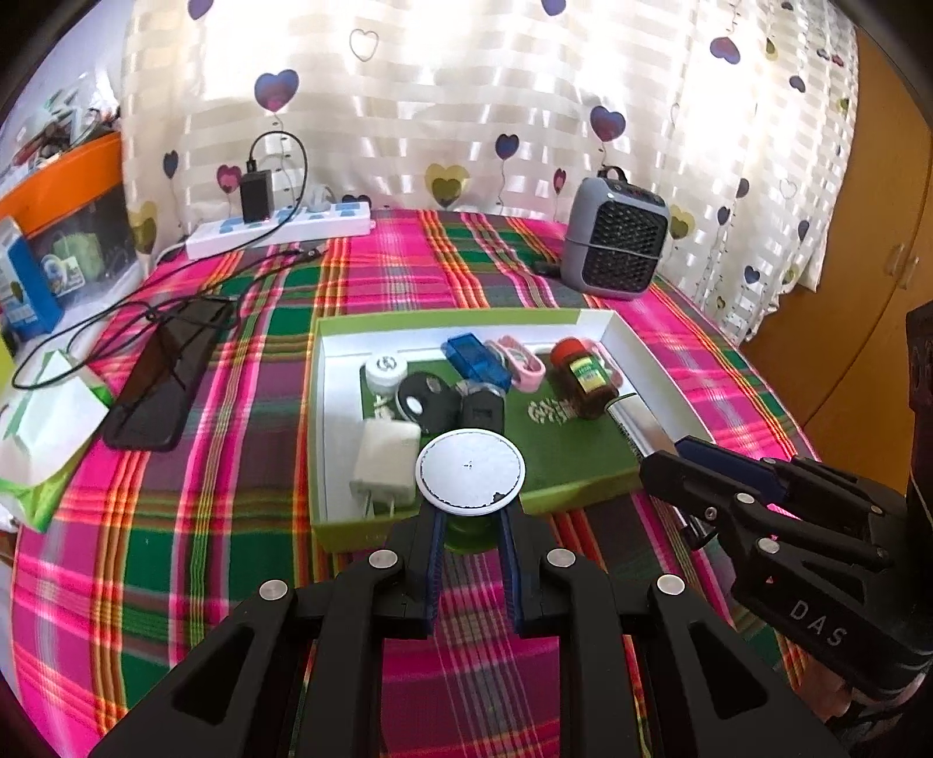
(1) In the photo, is the dark phone right or left of the white power strip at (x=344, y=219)?
A. right B. left
Solution: B.
(2) Using the dark phone as the baseline, is the white round lid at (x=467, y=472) farther from the camera or closer to it?
A. farther B. closer
Solution: B.
(3) To reach the dark phone, which way would the white round lid need to slide across the image, right or left?
A. right B. left
Solution: B.
(4) in the photo, does the white power strip have to go down or up to get to the dark phone?
A. down B. up
Solution: A.
(5) Is the white power strip supposed to come closer to the camera or go farther from the camera to get to the dark phone?
A. farther B. closer
Solution: B.
